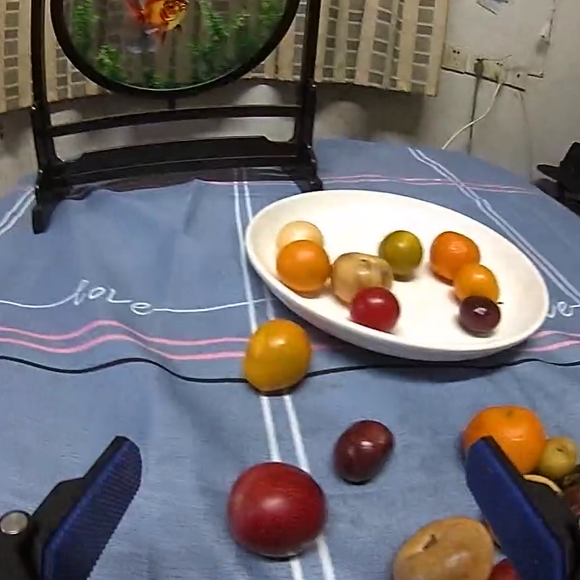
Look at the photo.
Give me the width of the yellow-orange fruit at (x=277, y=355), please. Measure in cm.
It measures about 3.7 cm.
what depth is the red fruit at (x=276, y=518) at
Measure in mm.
Roughly 142 mm from the viewpoint.
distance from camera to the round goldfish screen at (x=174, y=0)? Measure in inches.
Around 13.5 in.
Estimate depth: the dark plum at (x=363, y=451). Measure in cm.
Estimated at 18.3 cm.
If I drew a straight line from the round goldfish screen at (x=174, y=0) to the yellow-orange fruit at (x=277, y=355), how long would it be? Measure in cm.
roughly 43.7 cm
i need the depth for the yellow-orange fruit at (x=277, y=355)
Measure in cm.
The depth is 22.5 cm.
